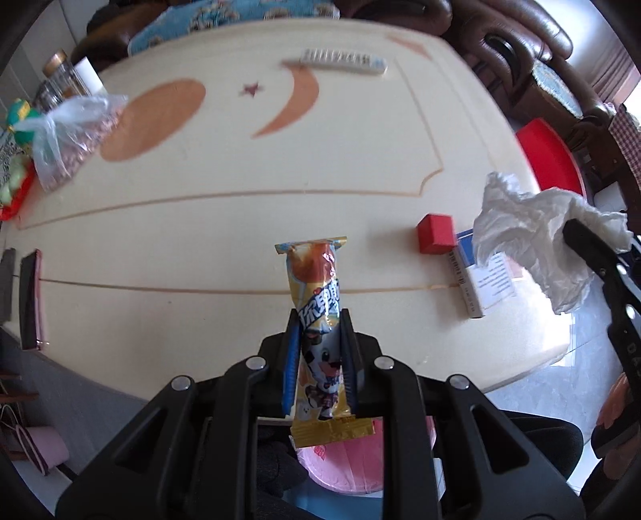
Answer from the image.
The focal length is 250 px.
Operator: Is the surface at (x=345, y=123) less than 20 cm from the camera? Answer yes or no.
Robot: No
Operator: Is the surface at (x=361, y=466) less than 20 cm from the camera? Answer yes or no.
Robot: No
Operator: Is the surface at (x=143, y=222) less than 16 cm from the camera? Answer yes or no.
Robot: No
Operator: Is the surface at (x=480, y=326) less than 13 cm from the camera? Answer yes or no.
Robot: No
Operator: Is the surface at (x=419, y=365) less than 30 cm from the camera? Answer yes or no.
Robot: Yes
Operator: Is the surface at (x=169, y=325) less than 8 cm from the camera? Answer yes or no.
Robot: No
